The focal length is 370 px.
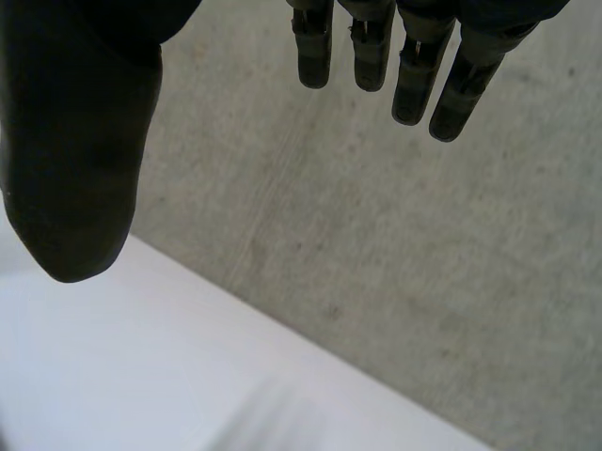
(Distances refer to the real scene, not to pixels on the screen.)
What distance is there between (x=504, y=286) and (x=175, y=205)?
0.63m

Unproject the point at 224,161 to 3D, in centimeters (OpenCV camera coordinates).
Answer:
(-14.4, -12.1, 73.0)

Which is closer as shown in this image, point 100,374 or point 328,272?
point 100,374

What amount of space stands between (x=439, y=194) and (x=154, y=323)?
0.50 meters

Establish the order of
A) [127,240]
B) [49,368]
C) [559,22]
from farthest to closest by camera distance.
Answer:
[127,240]
[559,22]
[49,368]

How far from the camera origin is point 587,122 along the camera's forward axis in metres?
0.56

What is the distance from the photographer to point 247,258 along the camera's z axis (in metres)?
0.73

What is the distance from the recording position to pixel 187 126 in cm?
75.0

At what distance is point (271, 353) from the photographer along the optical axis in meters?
0.60

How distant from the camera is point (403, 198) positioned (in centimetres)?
64.0

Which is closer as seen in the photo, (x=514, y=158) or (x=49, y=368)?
(x=49, y=368)

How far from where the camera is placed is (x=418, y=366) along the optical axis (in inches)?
25.39

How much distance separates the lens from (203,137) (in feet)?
2.43

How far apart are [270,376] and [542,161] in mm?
537

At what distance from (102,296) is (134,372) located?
16.1 cm

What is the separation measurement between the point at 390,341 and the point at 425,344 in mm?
59

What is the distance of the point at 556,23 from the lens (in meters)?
0.57

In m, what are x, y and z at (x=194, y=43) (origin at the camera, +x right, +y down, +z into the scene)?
(-0.207, -0.358, 0.737)

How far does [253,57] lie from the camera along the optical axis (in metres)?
0.70

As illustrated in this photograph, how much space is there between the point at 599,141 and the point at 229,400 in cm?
65.4

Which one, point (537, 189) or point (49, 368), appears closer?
point (49, 368)

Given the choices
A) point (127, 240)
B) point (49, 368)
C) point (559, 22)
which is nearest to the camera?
point (49, 368)

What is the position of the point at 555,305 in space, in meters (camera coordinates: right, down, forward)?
(0.409, 0.133, 0.582)
